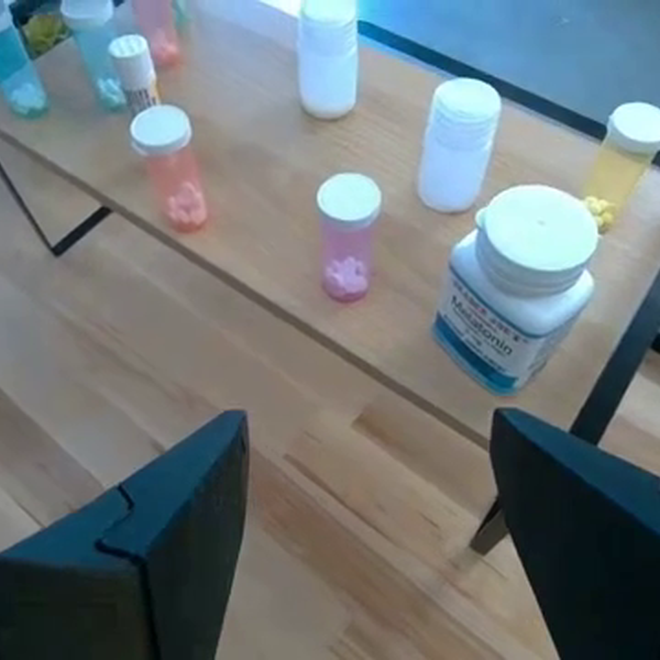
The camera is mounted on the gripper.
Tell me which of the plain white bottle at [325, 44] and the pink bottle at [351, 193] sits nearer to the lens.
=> The pink bottle.
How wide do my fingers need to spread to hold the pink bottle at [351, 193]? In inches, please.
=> 0.8 inches.
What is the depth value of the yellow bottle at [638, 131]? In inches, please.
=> 10.2 inches.
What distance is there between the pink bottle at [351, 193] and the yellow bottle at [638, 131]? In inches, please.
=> 5.2 inches.
